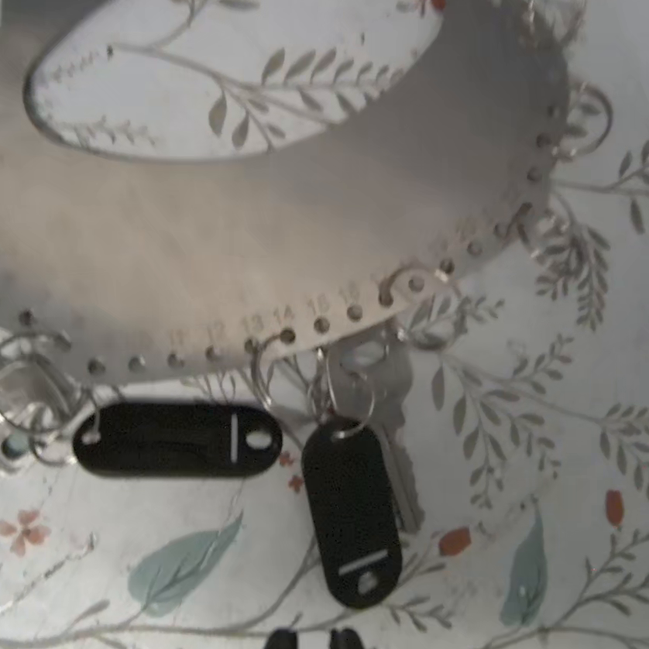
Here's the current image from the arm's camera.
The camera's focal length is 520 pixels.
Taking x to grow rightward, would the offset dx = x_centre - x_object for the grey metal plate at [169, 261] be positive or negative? Positive.
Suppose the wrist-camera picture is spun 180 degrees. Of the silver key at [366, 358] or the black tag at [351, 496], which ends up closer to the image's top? The black tag.
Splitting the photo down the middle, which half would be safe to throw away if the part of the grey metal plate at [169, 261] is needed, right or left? Right.
